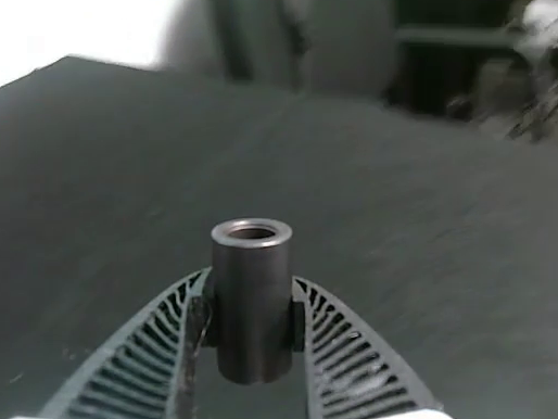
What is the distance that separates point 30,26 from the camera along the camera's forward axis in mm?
547

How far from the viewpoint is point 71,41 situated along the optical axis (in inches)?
23.53

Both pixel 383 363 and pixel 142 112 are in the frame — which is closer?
pixel 383 363

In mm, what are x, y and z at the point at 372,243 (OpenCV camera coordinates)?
(59, 22, 313)

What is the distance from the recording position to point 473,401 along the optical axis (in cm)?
23.3

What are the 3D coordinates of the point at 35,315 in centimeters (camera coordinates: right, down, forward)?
(-13.9, 6.1, 28.0)

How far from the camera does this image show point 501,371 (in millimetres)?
243

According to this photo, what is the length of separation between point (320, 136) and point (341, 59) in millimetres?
496

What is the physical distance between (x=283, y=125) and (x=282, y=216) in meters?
0.12

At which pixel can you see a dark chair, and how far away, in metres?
(292, 14), 0.737 metres

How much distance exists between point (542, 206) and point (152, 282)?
0.857ft

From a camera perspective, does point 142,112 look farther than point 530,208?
Yes

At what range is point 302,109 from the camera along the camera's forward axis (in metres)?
0.46

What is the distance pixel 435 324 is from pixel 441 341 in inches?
0.43

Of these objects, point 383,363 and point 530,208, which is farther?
point 530,208

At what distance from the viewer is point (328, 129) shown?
0.43 metres

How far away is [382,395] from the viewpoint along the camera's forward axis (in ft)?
0.30

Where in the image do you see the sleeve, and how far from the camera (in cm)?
(250,275), 11.5 cm

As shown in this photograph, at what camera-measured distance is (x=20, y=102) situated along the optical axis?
19.44 inches
